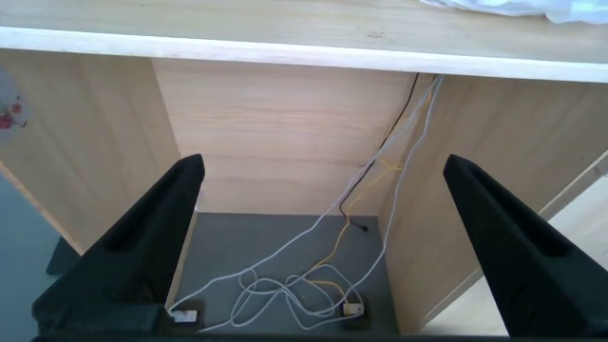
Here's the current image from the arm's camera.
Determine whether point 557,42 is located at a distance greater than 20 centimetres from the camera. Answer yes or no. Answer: Yes.
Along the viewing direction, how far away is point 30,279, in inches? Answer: 42.1
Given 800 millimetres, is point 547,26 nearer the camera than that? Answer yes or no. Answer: Yes.
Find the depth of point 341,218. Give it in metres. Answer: 1.304
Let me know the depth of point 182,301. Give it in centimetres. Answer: 107.5
